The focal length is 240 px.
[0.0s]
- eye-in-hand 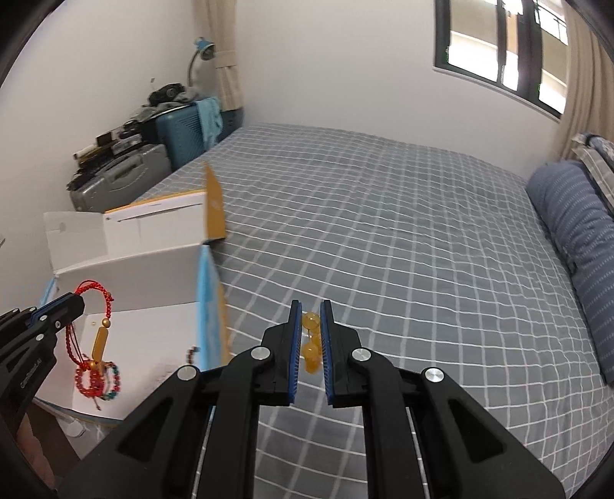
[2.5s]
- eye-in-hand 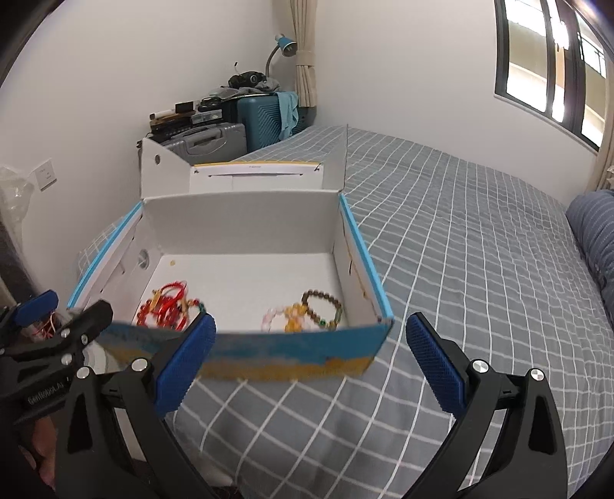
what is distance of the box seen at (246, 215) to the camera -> Measured from the camera, the box seen at (246, 215) is 35.8 cm away.
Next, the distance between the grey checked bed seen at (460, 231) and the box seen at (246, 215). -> The real-world distance between the grey checked bed seen at (460, 231) and the box seen at (246, 215) is approximately 52.3 cm.
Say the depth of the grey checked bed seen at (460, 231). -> The grey checked bed seen at (460, 231) is at a depth of 53.4 cm.
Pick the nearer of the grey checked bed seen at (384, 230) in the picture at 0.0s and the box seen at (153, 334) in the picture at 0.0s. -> Looking at the grey checked bed seen at (384, 230) in the picture at 0.0s and the box seen at (153, 334) in the picture at 0.0s, the camera sits closer to the box.
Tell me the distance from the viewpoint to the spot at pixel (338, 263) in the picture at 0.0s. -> The distance between the camera and the spot at pixel (338, 263) in the picture at 0.0s comes out to 45.7 cm.
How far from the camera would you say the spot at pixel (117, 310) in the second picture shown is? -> The distance between the lens and the spot at pixel (117, 310) in the second picture shown is 23.7 cm.
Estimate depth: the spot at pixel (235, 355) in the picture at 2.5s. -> Along the camera's viewing axis, the spot at pixel (235, 355) in the picture at 2.5s is 18.9 cm out.
